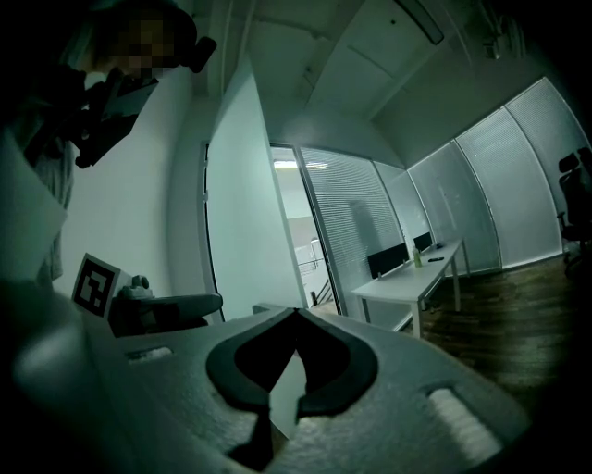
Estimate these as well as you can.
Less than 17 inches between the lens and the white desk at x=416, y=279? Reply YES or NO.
NO
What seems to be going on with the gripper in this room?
A person seems to be handling or testing it
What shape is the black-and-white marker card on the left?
Square
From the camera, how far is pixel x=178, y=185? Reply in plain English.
It's 32.0 inches away.
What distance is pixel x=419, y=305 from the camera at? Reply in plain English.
It's roughly 23.3 inches from the lens.
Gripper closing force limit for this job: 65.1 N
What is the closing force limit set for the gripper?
The gripper's closing force limit is 65.1 N.
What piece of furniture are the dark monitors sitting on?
The dark monitors are on the long white desk.
